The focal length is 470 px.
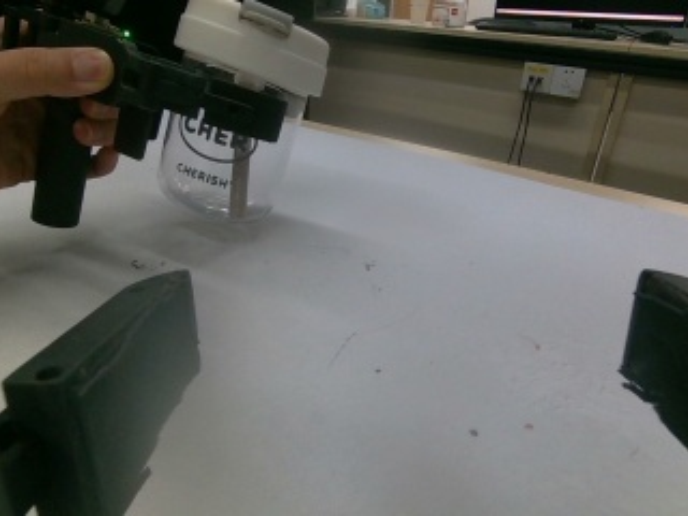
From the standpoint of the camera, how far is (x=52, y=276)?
259 mm

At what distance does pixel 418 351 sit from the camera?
0.21m

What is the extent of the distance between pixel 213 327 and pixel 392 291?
0.09 m

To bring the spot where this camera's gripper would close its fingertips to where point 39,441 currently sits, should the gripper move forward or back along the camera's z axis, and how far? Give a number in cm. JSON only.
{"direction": "back", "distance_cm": 5.1}

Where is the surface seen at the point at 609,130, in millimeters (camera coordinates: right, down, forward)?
(775, -373, 1315)

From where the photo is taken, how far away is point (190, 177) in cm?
26.5

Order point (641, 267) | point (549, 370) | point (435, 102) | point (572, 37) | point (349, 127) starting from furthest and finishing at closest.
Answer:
point (349, 127), point (435, 102), point (572, 37), point (641, 267), point (549, 370)

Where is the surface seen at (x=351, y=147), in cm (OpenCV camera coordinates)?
(0.9, -11.5, 48.5)

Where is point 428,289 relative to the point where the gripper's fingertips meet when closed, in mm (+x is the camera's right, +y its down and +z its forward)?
(32, 11, 144)

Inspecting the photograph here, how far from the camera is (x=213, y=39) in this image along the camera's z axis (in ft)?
0.75

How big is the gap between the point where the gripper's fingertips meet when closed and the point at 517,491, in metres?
0.09

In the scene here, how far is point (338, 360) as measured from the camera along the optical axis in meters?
0.20

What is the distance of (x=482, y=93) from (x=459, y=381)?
1.43 meters

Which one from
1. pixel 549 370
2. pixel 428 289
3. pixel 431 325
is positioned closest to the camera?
pixel 549 370

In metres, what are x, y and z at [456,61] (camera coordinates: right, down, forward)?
(0.355, -0.617, 1.443)

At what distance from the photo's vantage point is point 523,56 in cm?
134.5

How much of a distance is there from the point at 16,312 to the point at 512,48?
1.45 m

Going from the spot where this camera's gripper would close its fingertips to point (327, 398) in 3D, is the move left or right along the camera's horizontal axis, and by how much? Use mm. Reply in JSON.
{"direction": "left", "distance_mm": 21}

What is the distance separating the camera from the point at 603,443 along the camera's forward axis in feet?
0.55

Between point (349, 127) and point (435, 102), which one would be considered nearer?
point (435, 102)

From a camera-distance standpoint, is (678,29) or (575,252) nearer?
(575,252)

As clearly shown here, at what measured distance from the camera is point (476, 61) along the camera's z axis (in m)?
1.41

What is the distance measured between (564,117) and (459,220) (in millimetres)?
1246

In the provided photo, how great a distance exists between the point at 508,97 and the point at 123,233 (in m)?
1.37

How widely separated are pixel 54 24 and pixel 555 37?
136.4 cm

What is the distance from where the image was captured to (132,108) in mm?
238

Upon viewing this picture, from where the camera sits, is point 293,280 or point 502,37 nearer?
point 293,280
